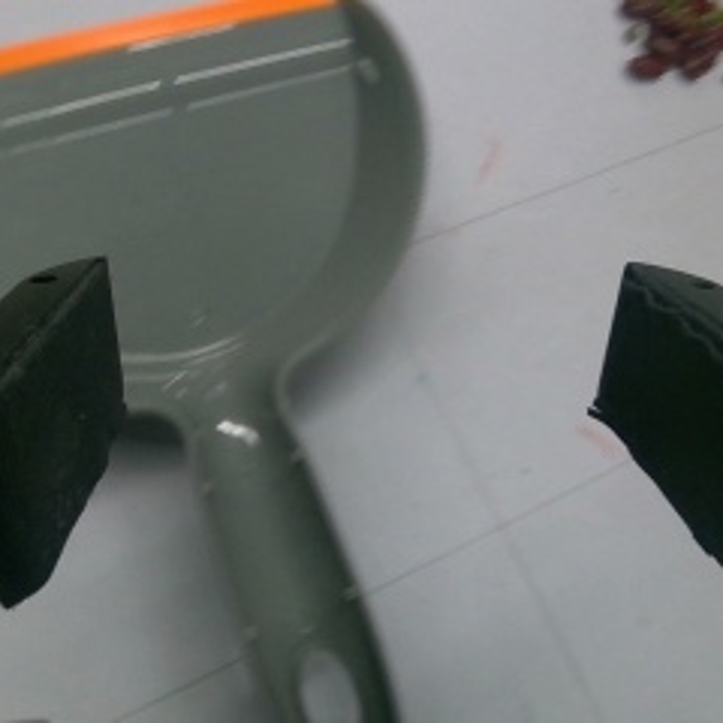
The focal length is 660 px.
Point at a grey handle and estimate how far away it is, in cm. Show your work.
Pixel: (311, 640)
Edges: (232, 577), (334, 543)
Apparent span = sqrt((334 - 232)^2 + (577 - 543)^2) = 108 px
Actual span: about 2.9 cm
Depth = focal length * actual span / apparent span = 660 * 2.9 / 108 = 17.7 cm
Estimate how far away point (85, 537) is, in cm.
17.7
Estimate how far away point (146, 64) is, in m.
0.23
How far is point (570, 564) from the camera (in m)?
0.19
